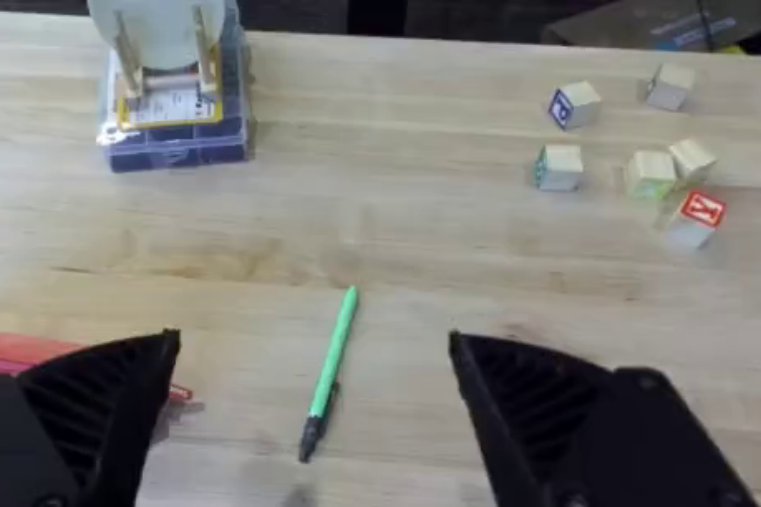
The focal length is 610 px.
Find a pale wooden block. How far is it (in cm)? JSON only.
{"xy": [576, 98], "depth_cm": 56.5}
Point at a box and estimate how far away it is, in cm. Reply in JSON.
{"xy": [630, 24], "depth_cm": 181.8}
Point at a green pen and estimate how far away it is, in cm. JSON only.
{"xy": [329, 373], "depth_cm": 45.4}
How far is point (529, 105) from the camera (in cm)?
60.1
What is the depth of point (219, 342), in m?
0.478
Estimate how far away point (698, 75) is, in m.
0.618
